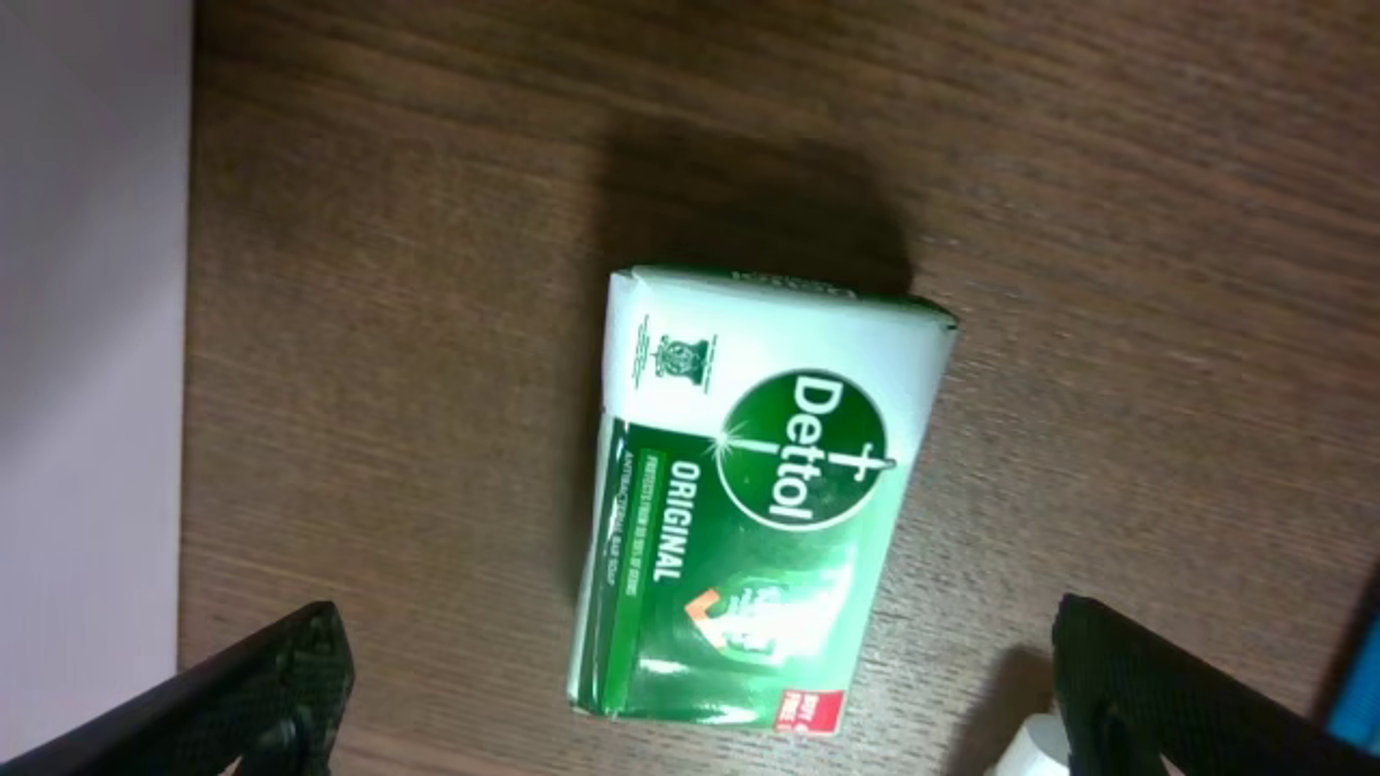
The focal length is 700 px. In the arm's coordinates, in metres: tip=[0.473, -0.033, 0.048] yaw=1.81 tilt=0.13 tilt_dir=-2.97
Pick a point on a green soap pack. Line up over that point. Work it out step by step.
Green soap pack: at (773, 373)
Going straight down, the gripper lands at: (682, 539)
Error right in the image: about 0.015 m
Error up in the image: about 0.030 m
Image right, in the arm's axes = (cos(yaw), sin(yaw)) = (cos(1.81), sin(1.81)) = (-0.237, 0.972)
Image up, in the arm's axes = (-sin(yaw), cos(yaw)) = (-0.972, -0.237)
Move = error right * image right + error up * image up = 0.015 * (-0.237, 0.972) + 0.030 * (-0.972, -0.237) = (-0.033, 0.007) m
New position = tip + move = (0.473, -0.033) + (-0.033, 0.007) = (0.440, -0.026) m
Length of the move = sqrt((-0.033)^2 + 0.007^2) = 0.034 m
Lined up before the move (within 0.02 m)? 0.034 >= 0.02, so no
